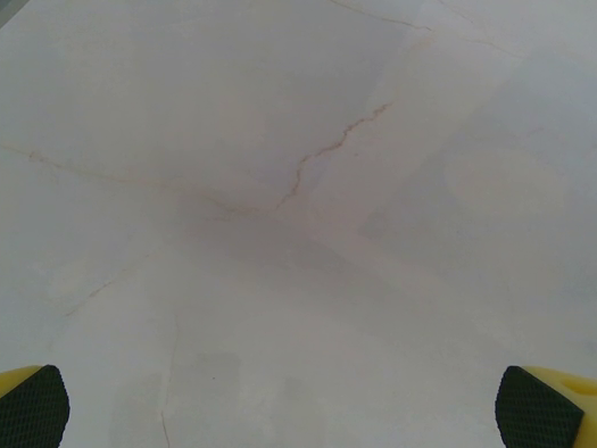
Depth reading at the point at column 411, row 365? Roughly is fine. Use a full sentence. The photo places the point at column 411, row 365 at a depth of 0.21 m.
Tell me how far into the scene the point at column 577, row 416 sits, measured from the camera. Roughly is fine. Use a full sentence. The depth of the point at column 577, row 416 is 0.07 m.
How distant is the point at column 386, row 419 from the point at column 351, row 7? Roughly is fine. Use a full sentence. The point at column 351, row 7 and the point at column 386, row 419 are 0.24 m apart.
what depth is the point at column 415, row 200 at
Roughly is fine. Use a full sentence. The point at column 415, row 200 sits 0.24 m from the camera.
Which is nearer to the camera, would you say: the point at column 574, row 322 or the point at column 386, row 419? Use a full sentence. From the camera's viewpoint, the closer of the point at column 574, row 322 and the point at column 386, row 419 is the point at column 386, row 419.
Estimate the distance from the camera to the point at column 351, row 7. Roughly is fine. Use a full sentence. Looking through the camera, the point at column 351, row 7 is about 0.28 m away.
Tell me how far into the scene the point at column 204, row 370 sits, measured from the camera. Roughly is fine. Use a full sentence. The point at column 204, row 370 has a depth from the camera of 0.20 m.
